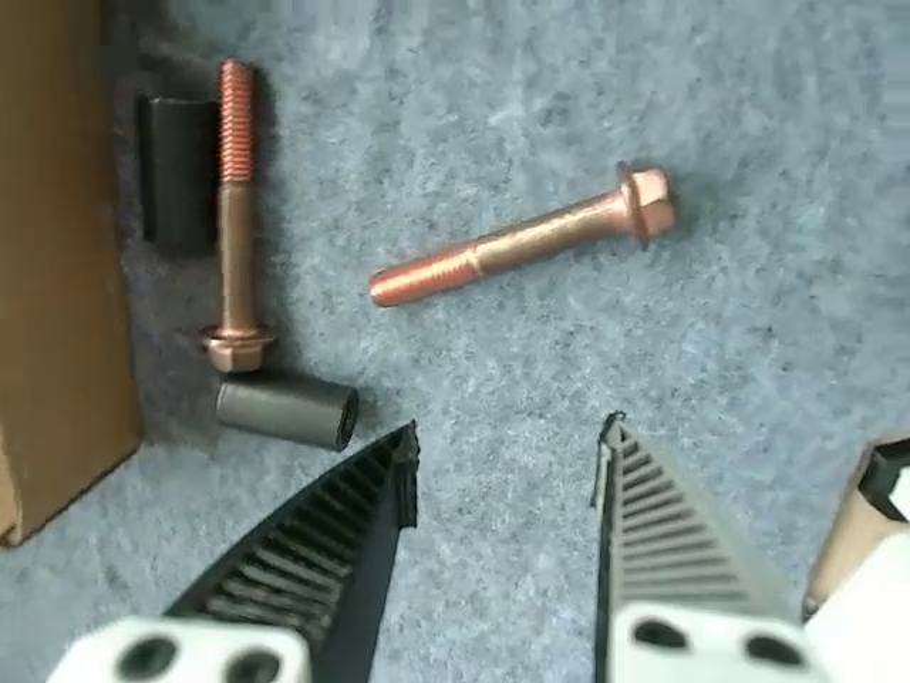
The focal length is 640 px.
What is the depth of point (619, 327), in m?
0.162
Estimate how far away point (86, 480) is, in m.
0.173
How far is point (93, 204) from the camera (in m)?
0.166
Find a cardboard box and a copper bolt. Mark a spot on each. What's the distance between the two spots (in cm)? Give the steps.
Cardboard box: pixel (67, 390), depth ~ 16.3 cm
Copper bolt: pixel (235, 342), depth ~ 16.5 cm
Gap across the image ~ 4.3 cm
Depth gap = 16.5 - 16.3 = 0.2 cm
Total distance = sqrt(gap across the image**2 + depth gap**2) = sqrt(4.3**2 + 0.2**2) = 4.3 cm
